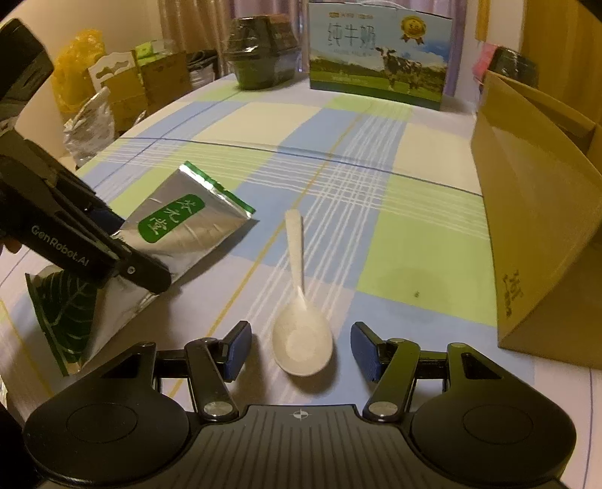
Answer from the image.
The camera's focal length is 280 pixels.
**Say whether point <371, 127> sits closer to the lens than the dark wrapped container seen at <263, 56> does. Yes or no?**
Yes.

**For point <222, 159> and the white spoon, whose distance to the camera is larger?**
point <222, 159>

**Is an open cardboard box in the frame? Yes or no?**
Yes.

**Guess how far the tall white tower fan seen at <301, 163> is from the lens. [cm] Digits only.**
Tall white tower fan not visible.

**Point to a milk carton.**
<376, 56>

